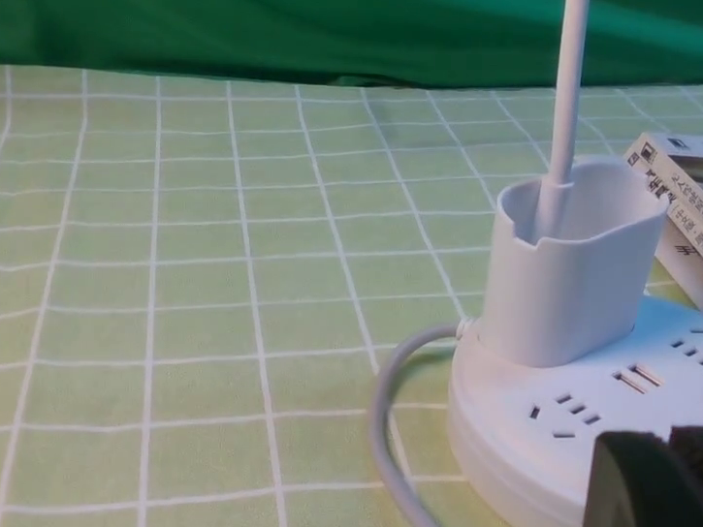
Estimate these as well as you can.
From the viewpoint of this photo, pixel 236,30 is 25 inches away.
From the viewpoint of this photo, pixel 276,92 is 25 inches away.
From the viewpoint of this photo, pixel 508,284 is 13 inches away.
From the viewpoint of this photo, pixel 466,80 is 26 inches away.
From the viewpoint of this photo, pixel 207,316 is 16 inches away.
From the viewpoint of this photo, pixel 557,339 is 13 inches away.
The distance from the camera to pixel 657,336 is 14 inches.
